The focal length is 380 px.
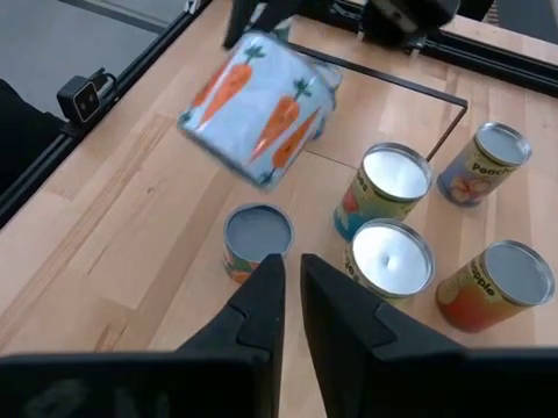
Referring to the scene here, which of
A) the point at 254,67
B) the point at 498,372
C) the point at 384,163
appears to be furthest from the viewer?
the point at 384,163

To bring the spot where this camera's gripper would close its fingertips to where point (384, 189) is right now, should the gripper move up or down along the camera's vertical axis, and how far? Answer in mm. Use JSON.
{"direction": "up", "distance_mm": 36}

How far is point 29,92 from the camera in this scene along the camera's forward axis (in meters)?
1.59

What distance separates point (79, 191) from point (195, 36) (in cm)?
36.5

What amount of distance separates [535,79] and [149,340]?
78.6 cm

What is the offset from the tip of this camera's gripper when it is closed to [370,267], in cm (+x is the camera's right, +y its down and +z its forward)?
(6.8, 2.8, 19.5)

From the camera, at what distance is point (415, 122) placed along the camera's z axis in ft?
2.04

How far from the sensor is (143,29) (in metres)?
1.96

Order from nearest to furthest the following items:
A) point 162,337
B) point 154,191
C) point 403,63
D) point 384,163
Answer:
1. point 162,337
2. point 384,163
3. point 154,191
4. point 403,63

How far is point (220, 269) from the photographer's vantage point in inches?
15.06

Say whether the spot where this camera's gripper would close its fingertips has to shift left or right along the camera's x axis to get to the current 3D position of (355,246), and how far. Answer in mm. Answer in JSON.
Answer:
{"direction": "right", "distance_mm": 57}

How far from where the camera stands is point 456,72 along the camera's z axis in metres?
0.72

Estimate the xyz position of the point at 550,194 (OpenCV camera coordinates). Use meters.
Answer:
(0.401, -0.021, 0.579)

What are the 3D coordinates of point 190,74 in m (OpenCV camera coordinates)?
(-0.144, -0.217, 0.604)

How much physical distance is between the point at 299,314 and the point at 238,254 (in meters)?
0.09

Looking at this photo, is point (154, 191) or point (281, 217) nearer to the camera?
point (281, 217)

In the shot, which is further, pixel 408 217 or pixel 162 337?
pixel 408 217

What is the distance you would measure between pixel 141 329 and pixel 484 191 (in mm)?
453

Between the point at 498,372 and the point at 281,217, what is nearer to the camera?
the point at 498,372

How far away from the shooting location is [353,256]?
1.015 feet

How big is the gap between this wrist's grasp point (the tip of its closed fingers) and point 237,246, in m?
0.24

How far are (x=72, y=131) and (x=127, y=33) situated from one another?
67.65 inches

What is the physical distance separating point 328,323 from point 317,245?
334mm

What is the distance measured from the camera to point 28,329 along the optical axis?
1.188ft

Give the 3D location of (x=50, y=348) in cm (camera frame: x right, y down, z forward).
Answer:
(-22.4, 13.7, 35.6)

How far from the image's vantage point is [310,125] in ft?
0.61

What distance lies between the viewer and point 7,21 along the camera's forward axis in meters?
1.83
